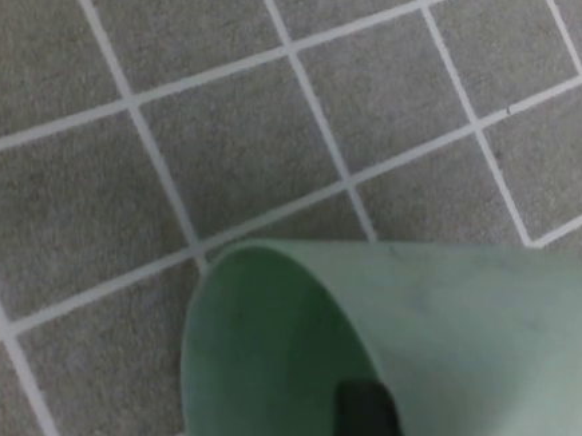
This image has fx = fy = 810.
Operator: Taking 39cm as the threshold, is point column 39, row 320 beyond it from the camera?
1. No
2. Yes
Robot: 1. No
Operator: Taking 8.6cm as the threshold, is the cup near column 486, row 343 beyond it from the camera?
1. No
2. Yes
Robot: 2. Yes
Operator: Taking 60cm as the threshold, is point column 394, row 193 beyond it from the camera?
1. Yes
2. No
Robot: 2. No
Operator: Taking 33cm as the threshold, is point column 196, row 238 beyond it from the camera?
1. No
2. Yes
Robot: 1. No
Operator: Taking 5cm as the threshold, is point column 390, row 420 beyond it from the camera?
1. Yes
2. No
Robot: 1. Yes
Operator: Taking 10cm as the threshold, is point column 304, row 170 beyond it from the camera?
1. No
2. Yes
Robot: 2. Yes
